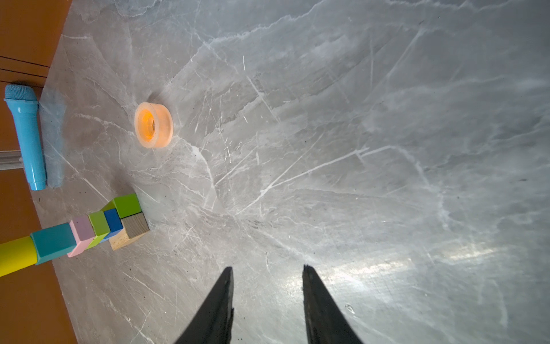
end effector to the lime green block located at [127, 203] axial:
172 mm
gripper advance to level with the teal cube located at [54, 240]:
105 mm
lateral correction for the lime green block located at [127, 203]:
206 mm to the left
TCP lateral offset to the teal cube located at [54, 240]:
247 mm to the left
